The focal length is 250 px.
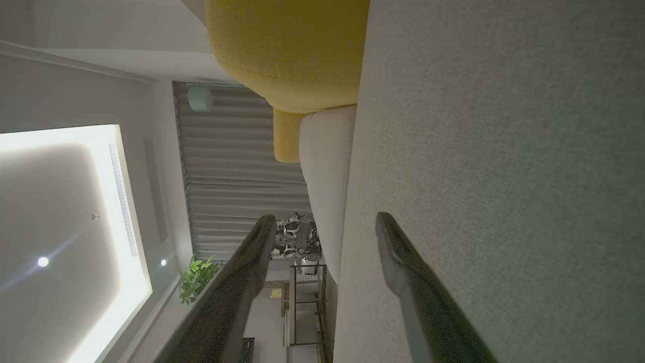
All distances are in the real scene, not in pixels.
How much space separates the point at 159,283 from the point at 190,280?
0.657 m

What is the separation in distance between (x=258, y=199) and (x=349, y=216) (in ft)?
12.531

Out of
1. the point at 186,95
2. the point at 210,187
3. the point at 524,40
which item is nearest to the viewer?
the point at 524,40

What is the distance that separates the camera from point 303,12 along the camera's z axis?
478 millimetres

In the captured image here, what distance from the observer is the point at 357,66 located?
532 mm

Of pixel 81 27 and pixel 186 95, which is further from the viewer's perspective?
pixel 186 95

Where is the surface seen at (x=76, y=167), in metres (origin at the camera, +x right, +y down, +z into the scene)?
(-2.429, -0.338, 2.352)

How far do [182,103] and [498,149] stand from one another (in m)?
4.257

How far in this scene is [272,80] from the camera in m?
0.546

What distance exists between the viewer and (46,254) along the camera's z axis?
2.052 m

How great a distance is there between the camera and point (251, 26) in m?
0.481

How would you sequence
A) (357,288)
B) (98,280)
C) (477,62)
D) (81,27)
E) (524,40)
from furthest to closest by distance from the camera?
1. (98,280)
2. (81,27)
3. (357,288)
4. (477,62)
5. (524,40)

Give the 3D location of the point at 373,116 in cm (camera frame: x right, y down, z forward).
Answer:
(6.3, -10.5, 30.5)

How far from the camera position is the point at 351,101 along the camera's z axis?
66.4 cm

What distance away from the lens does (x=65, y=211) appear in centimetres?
225.1

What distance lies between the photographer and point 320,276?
3.723 m

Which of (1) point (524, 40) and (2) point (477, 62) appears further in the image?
(2) point (477, 62)

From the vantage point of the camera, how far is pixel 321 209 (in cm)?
88.1

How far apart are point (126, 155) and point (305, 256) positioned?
2.654 meters

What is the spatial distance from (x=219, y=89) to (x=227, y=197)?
1618 millimetres

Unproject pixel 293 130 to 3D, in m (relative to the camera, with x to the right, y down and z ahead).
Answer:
(-0.338, -0.816, 2.850)

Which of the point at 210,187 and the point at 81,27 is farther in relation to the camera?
the point at 210,187

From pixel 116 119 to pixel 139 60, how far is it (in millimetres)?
1140
